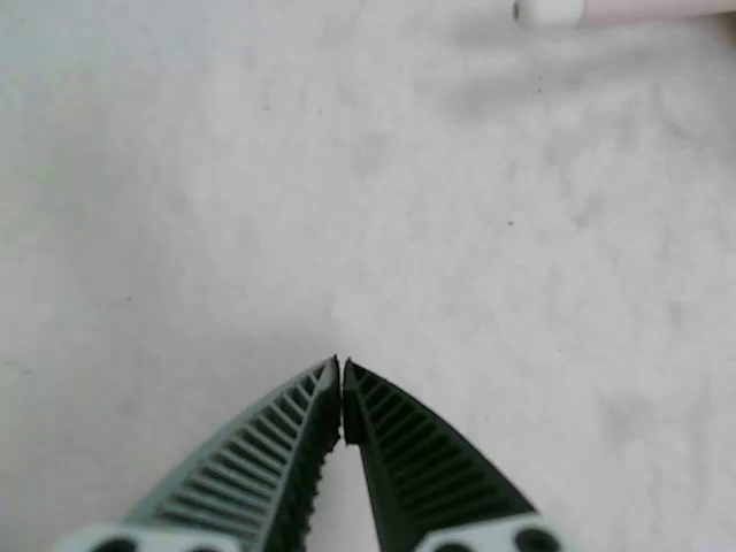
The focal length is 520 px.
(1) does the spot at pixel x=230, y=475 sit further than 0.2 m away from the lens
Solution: no
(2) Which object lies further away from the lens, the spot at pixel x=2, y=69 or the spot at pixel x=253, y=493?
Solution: spot at pixel x=2, y=69
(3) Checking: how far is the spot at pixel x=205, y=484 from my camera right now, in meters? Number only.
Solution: 0.088
